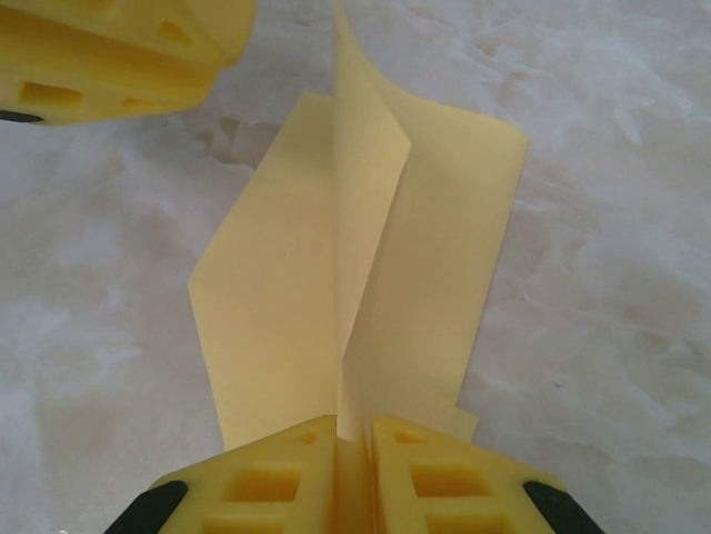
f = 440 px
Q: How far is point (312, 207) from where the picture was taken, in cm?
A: 15.7 cm
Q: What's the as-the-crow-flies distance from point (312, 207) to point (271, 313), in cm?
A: 4.2 cm
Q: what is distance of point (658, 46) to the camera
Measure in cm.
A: 18.5 cm
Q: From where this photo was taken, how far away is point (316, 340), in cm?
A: 13.4 cm
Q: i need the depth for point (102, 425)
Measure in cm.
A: 12.8 cm
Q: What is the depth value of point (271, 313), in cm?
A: 14.0 cm
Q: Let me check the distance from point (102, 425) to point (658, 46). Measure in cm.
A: 25.5 cm
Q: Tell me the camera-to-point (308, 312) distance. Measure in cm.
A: 13.9 cm
